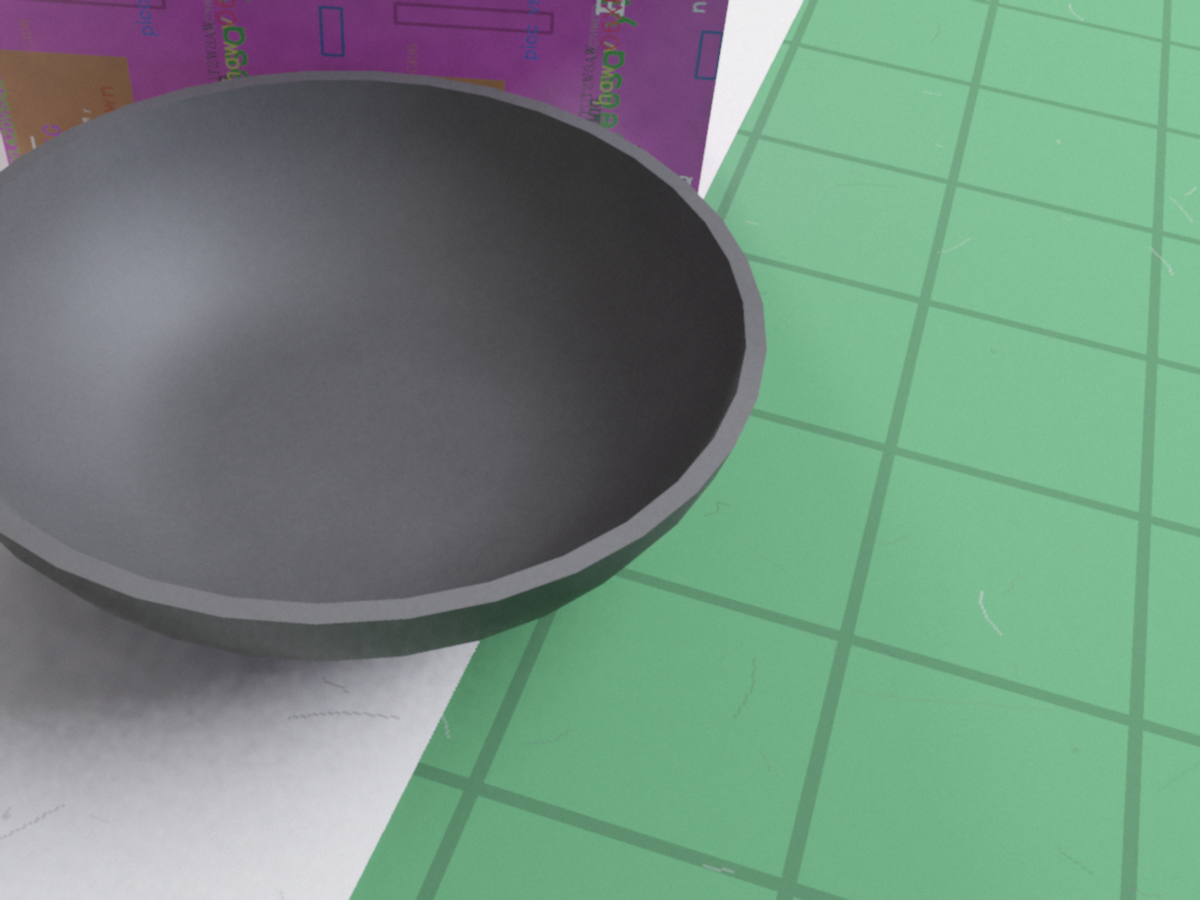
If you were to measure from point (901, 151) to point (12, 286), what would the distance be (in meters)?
0.186

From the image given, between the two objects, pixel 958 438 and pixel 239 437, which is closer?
pixel 239 437

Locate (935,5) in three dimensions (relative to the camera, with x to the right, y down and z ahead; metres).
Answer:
(0.084, -0.112, 0.363)

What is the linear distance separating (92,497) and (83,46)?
0.089 meters

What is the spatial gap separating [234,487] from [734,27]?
0.186 meters

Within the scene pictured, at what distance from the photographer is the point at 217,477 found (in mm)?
222

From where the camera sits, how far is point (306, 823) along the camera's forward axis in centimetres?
18.6

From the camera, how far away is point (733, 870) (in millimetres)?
187

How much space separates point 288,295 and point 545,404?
0.050 m

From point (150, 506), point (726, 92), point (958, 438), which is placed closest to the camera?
point (150, 506)

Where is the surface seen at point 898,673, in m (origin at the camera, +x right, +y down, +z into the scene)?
(0.044, 0.033, 0.212)

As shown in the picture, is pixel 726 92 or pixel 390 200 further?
pixel 726 92

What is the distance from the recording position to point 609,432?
230 mm

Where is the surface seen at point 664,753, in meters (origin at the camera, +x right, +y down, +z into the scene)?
(0.009, 0.042, 0.199)

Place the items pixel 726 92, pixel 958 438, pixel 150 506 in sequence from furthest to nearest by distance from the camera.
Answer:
pixel 726 92
pixel 958 438
pixel 150 506

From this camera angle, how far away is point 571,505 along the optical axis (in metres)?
0.221

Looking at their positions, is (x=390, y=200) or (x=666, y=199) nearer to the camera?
(x=666, y=199)

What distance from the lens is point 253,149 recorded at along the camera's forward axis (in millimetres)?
248

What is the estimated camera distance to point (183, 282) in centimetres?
24.3

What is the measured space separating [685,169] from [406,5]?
0.060 meters

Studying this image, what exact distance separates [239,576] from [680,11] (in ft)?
0.402

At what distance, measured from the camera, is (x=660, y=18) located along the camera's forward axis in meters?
0.251

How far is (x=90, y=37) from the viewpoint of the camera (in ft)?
0.822
